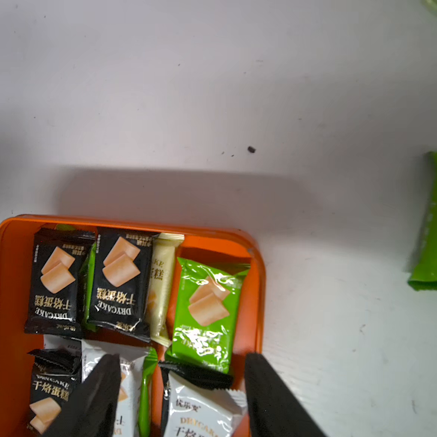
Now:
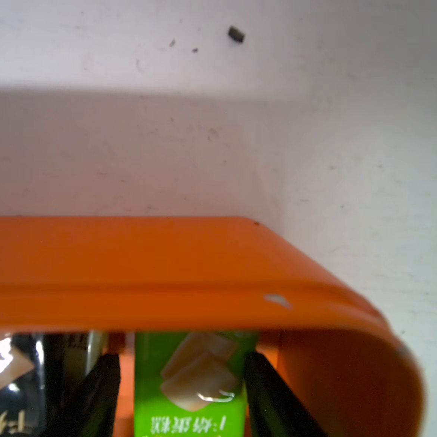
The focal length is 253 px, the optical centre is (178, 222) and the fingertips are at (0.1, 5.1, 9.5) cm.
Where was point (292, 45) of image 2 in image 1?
[278, 153]
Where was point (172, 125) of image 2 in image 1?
[219, 186]
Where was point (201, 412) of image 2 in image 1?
[208, 327]
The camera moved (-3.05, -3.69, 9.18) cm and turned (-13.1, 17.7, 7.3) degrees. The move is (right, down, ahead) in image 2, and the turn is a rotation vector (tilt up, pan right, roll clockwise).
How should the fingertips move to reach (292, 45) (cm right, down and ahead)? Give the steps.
Match in image 1: (278, 153)
Lens distortion: small
Corrected for the turn = (278, 153) rotated by (13.1, -17.7, -7.3) degrees = (187, 85)
Shift in x = 187 − 292 = -105 px
Pixels from centre = 187 − 178 = 9 px
Depth = (focal length × move right − pixels from centre × move ahead) / shift = (253 × (-3.05) − 9 × 9.18) / (-105) = (-771.65 − 82.62) / (-105) = -854.27 / (-105) = 8.1 cm
Right of the camera ≈ 3.7 cm
Down from the camera ≈ -5.3 cm
From the fingertips = (right, down, depth) − fingertips = (3.7, -5.3, 8.1) − (0.1, 5.1, 9.5) = (3.6, -10.4, -1.4) cm
Between the fingers? no
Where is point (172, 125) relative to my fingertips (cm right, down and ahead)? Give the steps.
Match in image 1: (219, 186)
Lens distortion: small
Corrected for the turn = (219, 186) rotated by (13.1, -17.7, -7.3) degrees = (131, 123)
Shift in x = 131 − 172 = -41 px
Pixels from centre = 131 − 178 = -47 px
Depth = (focal length × move right − pixels from centre × move ahead) / shift = (253 × (-3.05) − (-47) × 9.18) / (-41) = (-771.65 − (-431.46)) / (-41) = -340.19 / (-41) = 8.3 cm
Right of the camera ≈ -0.2 cm
Down from the camera ≈ -3.0 cm
From the fingertips = (right, down, depth) − fingertips = (-0.2, -3.0, 8.3) − (0.1, 5.1, 9.5) = (-0.3, -8.1, -1.2) cm
Between the fingers? no
